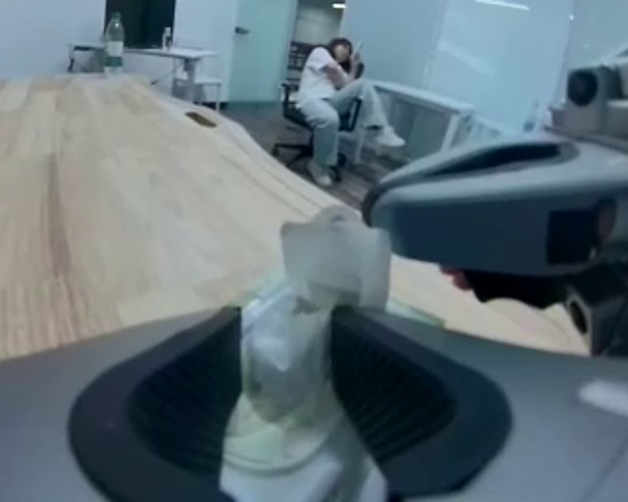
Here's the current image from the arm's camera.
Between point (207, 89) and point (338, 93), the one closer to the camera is point (338, 93).
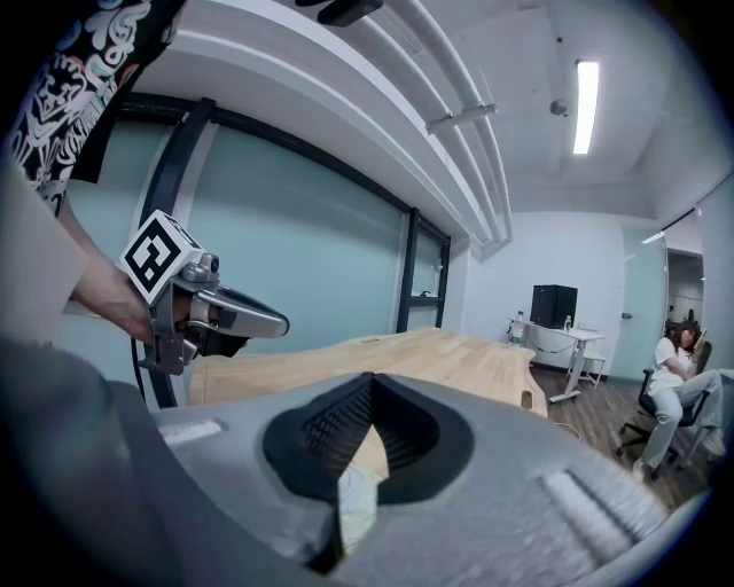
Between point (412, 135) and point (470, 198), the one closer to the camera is point (412, 135).
